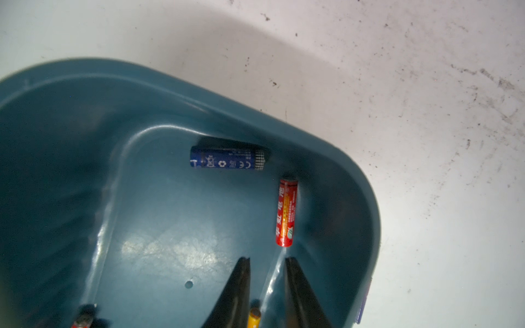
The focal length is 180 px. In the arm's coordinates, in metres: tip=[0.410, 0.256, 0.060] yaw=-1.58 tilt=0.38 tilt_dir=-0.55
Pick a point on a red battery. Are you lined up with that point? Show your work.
Red battery: pixel (288, 185)
Going straight down, the gripper lands at: (251, 224)
Offset right in the image ≈ 0.026 m
Offset up in the image ≈ 0.030 m
Image right, in the arm's axes = (cos(yaw), sin(yaw)) = (cos(-1.58), sin(-1.58)) = (-0.009, -1.000)
Image up, in the arm's axes = (-sin(yaw), cos(yaw)) = (1.000, -0.009)
Move = offset right * image right + offset up * image up = 0.026 * (-0.009, -1.000) + 0.030 * (1.000, -0.009) = (0.030, -0.026) m
Target = tip + move = (0.410, 0.256) + (0.030, -0.026) = (0.440, 0.230) m
Distance to move = sqrt(0.030^2 + (-0.026)^2) = 0.040 m
Lined up (within 0.02 m)? 0.040 >= 0.02, so no
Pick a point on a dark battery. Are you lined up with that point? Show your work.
Dark battery: pixel (205, 157)
Going straight down, the gripper lands at: (251, 224)
Offset right in the image ≈ -0.032 m
Offset up in the image ≈ 0.050 m
Image right, in the arm's axes = (cos(yaw), sin(yaw)) = (cos(-1.58), sin(-1.58)) = (-0.009, -1.000)
Image up, in the arm's axes = (-sin(yaw), cos(yaw)) = (1.000, -0.009)
Move = offset right * image right + offset up * image up = -0.032 * (-0.009, -1.000) + 0.050 * (1.000, -0.009) = (0.050, 0.032) m
Target = tip + move = (0.410, 0.256) + (0.050, 0.032) = (0.460, 0.288) m
Distance to move = sqrt(0.050^2 + 0.032^2) = 0.059 m
Lined up (within 0.02 m)? 0.059 >= 0.02, so no
